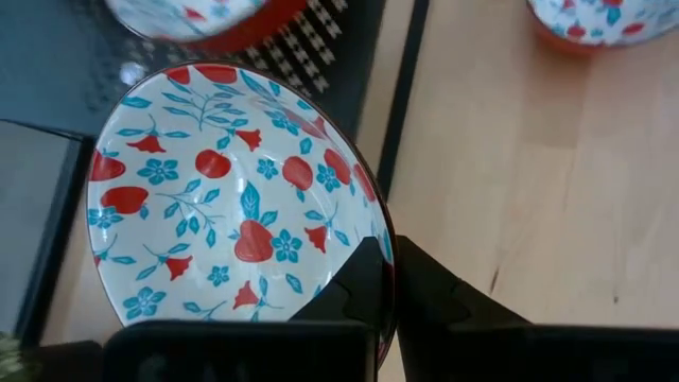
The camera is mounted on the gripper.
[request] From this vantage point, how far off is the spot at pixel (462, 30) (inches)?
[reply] 12.8
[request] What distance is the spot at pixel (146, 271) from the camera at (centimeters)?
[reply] 14.4
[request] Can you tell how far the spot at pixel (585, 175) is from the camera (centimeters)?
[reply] 28.2
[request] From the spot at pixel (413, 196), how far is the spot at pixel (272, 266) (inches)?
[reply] 7.8
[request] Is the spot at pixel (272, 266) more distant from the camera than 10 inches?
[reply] nope
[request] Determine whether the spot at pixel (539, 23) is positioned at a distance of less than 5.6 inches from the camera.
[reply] nope
